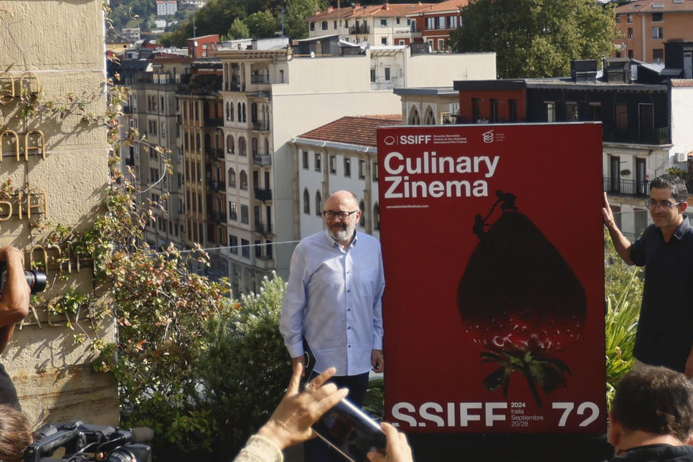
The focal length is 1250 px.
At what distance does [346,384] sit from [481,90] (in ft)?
185

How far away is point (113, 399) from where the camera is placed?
612cm

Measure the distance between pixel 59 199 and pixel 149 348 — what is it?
0.83m

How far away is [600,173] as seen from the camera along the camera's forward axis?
5473mm

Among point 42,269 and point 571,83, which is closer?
point 42,269

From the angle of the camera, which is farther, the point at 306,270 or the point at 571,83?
the point at 571,83

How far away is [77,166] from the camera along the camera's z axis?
237 inches

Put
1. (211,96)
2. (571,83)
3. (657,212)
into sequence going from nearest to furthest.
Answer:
1. (657,212)
2. (571,83)
3. (211,96)

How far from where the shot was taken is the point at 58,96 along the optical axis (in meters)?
5.94

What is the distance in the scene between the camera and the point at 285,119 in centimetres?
6776

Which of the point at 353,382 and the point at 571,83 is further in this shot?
the point at 571,83

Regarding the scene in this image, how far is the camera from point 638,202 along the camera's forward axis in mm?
57554

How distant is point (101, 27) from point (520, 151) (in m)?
2.05

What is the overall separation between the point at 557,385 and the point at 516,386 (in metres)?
0.19

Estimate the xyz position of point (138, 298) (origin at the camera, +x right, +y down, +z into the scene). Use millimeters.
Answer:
(-1012, 327, 6118)

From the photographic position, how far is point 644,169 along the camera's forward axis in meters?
58.0

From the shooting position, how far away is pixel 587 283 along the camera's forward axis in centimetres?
567

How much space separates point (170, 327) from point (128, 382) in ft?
1.13

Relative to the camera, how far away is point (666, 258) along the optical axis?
523 centimetres

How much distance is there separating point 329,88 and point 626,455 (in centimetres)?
6636

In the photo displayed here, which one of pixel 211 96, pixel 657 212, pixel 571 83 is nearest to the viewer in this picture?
pixel 657 212

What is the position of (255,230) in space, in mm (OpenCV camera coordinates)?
(-5304, -4, 73767)

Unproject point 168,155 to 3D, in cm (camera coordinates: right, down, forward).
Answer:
(-101, -43, 719)
